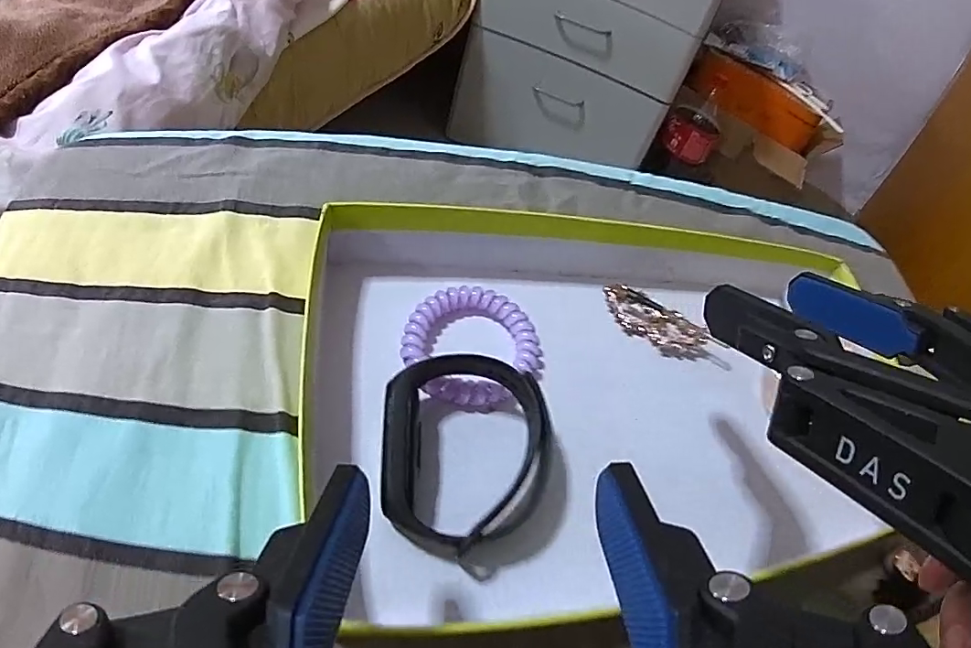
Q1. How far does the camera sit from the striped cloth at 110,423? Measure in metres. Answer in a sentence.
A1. The distance from the camera to the striped cloth at 110,423 is 0.166 metres.

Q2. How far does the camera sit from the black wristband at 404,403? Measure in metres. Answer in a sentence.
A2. The distance from the camera to the black wristband at 404,403 is 0.175 metres.

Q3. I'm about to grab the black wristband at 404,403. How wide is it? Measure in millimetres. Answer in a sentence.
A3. Edge to edge, the black wristband at 404,403 spans 50 millimetres.

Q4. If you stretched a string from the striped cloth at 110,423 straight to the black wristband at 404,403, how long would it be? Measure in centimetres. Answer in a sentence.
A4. In the real scene, the striped cloth at 110,423 and the black wristband at 404,403 are separated by 10.8 centimetres, point to point.

